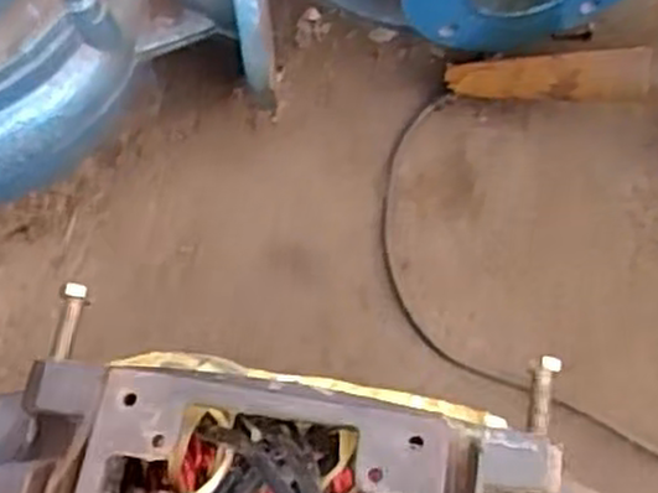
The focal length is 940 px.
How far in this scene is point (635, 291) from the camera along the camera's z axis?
0.845m

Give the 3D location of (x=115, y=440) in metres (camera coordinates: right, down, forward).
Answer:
(-0.096, 0.087, 0.420)

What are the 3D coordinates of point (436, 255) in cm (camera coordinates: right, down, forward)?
(10.1, 0.9, 87.4)

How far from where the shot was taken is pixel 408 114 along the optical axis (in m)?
0.935

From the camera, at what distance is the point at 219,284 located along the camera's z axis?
0.881 m

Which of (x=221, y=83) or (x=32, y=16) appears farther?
(x=221, y=83)

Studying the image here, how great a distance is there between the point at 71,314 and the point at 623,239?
540mm

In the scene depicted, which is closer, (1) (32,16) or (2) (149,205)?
(1) (32,16)

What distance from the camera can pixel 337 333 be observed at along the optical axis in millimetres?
850

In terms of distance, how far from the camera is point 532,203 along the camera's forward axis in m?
0.872

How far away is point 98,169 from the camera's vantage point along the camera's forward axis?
3.022ft

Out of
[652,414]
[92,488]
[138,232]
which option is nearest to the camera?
[92,488]

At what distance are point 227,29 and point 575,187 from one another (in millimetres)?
353

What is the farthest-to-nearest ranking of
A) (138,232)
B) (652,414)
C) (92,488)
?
(138,232) → (652,414) → (92,488)

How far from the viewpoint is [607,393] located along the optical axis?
2.655 feet

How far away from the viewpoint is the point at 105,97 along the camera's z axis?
77.9cm

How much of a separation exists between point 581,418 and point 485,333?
4.27 inches

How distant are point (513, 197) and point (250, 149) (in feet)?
0.859

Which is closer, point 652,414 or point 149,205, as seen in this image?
point 652,414

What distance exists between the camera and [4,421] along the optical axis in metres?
0.529

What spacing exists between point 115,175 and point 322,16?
0.873ft

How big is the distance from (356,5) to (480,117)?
181 mm

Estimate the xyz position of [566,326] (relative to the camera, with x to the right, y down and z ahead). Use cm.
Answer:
(21.1, 7.1, 82.7)
